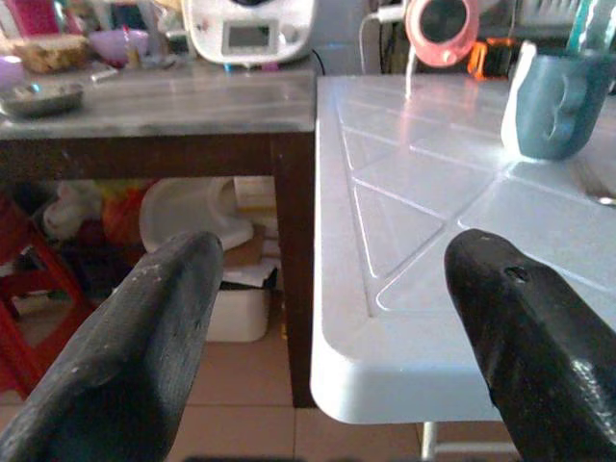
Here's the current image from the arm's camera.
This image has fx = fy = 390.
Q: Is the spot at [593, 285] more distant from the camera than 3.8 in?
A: Yes
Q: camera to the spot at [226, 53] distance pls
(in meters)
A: 0.832 m, roughly.
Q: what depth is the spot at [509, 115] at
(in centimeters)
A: 36.9 cm or so.
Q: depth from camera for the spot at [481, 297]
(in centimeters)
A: Roughly 8.3 cm from the viewpoint.
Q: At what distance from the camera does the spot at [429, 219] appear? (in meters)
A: 0.273 m.
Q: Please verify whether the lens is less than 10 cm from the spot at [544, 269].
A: Yes
